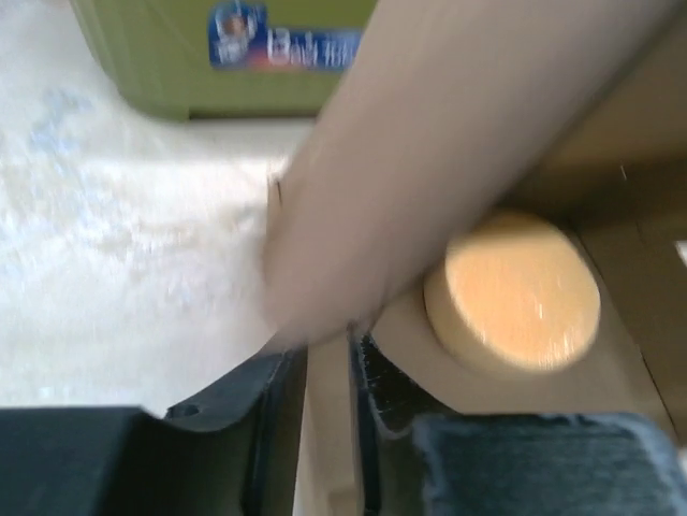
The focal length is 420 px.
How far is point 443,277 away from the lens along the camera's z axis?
0.256 meters

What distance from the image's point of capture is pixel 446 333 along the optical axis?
267 millimetres

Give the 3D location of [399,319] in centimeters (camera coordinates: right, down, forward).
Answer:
(3.3, 3.9, 27.9)

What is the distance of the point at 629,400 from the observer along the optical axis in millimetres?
293

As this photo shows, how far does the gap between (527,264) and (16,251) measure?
1.015ft

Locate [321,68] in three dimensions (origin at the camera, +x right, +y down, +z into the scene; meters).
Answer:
(-0.019, -0.129, 0.278)

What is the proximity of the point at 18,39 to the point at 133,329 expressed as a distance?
0.247 m

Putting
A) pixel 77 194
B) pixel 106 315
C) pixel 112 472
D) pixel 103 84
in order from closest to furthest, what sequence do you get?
1. pixel 112 472
2. pixel 106 315
3. pixel 77 194
4. pixel 103 84

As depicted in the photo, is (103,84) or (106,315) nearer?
(106,315)

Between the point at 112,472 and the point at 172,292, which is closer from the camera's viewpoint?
the point at 112,472

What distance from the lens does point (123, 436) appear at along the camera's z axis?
0.032 metres

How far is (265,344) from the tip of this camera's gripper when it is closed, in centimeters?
11.4

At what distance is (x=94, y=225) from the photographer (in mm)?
258

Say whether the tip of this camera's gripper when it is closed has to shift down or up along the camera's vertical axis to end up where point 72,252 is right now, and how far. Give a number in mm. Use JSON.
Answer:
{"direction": "up", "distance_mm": 30}

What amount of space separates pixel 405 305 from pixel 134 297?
169 mm

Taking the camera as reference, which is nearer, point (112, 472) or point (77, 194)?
point (112, 472)

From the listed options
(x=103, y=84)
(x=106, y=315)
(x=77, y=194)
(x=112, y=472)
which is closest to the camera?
(x=112, y=472)

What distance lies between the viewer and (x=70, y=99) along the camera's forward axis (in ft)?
0.968

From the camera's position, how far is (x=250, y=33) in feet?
0.789

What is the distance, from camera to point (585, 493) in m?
0.030

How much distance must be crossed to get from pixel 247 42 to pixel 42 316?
19.4cm

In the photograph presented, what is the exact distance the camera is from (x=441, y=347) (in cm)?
27.7

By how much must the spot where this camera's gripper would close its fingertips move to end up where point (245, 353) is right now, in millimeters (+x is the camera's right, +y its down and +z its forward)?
(-54, 29, 98)

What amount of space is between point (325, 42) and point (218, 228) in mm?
137

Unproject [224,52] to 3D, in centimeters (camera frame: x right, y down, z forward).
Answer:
(-7.5, -12.5, 24.8)

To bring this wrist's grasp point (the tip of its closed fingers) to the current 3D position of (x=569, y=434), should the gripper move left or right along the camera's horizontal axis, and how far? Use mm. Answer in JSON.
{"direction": "right", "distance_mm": 25}

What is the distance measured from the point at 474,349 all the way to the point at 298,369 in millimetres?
181
